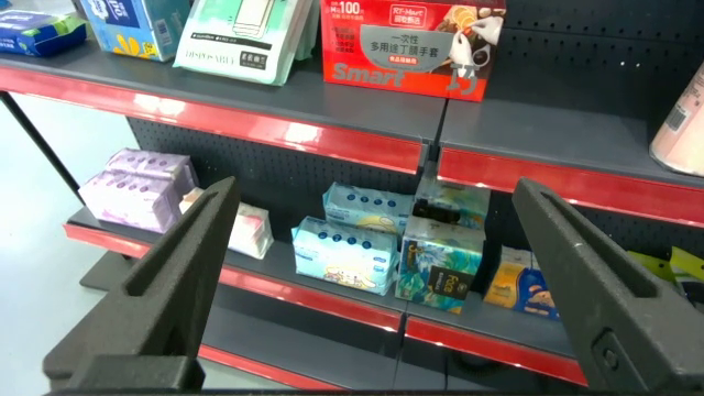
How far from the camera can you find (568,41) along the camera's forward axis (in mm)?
580

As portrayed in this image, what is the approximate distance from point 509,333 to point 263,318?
0.681 meters

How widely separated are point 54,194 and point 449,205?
1.693 m

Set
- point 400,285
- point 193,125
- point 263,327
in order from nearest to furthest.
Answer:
point 193,125
point 400,285
point 263,327

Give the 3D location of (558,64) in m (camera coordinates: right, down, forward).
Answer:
(0.353, -0.237, 0.601)

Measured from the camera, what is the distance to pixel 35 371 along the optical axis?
1.081 metres

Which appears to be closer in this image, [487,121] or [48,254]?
[487,121]

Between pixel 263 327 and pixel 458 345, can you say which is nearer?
pixel 458 345

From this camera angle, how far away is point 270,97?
1.625 ft

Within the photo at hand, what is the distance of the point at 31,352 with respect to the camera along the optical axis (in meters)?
1.121

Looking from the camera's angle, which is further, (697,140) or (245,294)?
(245,294)

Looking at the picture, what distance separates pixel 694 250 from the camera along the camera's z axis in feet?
2.358

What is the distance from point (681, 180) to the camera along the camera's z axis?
1.253 ft

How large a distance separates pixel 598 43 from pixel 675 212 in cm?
32.3

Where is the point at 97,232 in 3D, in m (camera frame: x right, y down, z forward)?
(-0.570, 0.063, 0.814)

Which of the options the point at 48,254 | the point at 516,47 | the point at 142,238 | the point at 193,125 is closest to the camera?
the point at 193,125

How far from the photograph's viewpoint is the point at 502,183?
1.408ft

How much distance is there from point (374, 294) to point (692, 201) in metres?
0.511

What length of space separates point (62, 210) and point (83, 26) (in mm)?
1174

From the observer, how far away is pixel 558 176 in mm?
410

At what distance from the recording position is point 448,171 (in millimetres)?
442

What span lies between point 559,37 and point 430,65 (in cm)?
26.1

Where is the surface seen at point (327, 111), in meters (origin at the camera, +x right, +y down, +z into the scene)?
(-0.028, -0.122, 0.473)
